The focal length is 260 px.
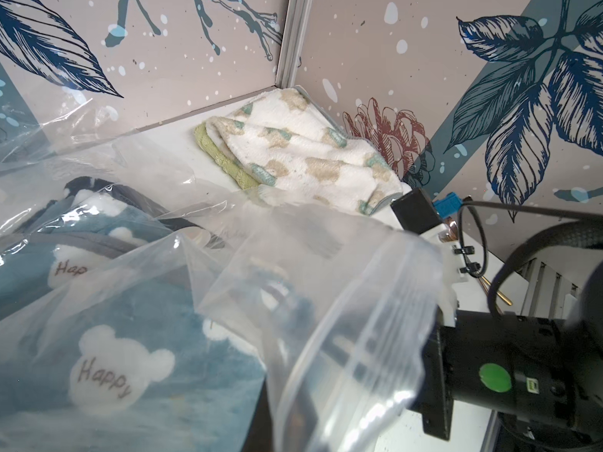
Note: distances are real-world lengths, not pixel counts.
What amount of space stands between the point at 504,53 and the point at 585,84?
0.388 feet

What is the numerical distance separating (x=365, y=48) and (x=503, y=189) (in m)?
0.40

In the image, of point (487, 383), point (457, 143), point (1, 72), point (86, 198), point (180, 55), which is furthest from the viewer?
point (457, 143)

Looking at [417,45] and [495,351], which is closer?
[495,351]

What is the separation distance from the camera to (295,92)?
534mm

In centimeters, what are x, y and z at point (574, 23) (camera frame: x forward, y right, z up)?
(39.9, 39.0, 27.3)

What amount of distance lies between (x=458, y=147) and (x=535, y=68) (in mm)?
157

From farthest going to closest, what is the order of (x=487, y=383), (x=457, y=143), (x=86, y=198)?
(x=457, y=143) → (x=86, y=198) → (x=487, y=383)

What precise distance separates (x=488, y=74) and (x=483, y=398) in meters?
0.52

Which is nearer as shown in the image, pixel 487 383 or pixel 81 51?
pixel 487 383

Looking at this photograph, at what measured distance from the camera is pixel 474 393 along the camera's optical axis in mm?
164

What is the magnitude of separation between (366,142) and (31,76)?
1.840 ft

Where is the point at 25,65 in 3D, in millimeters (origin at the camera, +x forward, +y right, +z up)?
(343, -406, 222)

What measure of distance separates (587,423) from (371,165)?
1.324 ft

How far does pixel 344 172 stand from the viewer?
45.5 cm

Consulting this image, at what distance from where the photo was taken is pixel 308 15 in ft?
2.05

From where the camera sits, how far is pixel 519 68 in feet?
1.49

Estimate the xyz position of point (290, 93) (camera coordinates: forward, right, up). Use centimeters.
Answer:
(53.0, -2.5, 25.7)

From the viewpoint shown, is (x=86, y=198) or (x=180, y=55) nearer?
(x=86, y=198)

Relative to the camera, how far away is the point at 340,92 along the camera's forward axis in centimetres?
67.3

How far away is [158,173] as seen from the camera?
1.426 ft

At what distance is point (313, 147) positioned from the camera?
0.49 metres

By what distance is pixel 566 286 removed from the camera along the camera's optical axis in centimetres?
54.9
